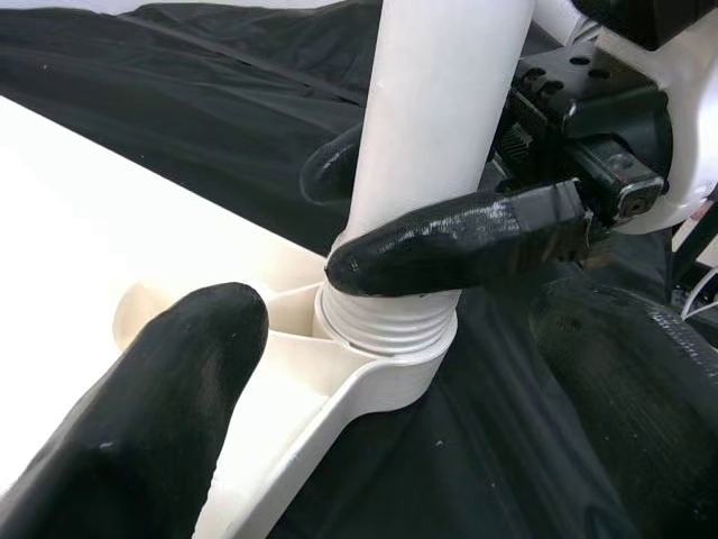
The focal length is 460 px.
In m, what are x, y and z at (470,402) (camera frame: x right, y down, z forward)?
(0.045, 0.056, 0.193)

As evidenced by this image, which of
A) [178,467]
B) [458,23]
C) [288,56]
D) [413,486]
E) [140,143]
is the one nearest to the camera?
[178,467]

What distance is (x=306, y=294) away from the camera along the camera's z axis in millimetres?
180

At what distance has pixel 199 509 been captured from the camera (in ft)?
0.229

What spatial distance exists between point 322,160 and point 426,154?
59 millimetres

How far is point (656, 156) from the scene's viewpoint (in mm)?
136

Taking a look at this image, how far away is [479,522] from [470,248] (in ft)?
0.325

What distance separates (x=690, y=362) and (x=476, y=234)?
0.065m

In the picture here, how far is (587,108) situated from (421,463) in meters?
0.131

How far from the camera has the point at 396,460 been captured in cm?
17.0

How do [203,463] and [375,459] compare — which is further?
[375,459]

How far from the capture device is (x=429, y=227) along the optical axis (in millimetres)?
124

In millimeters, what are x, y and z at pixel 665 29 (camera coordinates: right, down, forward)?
(75, -59, 113)

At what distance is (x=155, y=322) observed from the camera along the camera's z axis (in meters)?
0.074

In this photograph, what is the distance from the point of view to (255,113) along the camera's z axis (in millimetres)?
371

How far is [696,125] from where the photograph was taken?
12.9 centimetres

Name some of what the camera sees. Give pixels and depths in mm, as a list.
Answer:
- threaded collar (387, 328): 164 mm

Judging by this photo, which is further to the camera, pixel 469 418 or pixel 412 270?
pixel 469 418
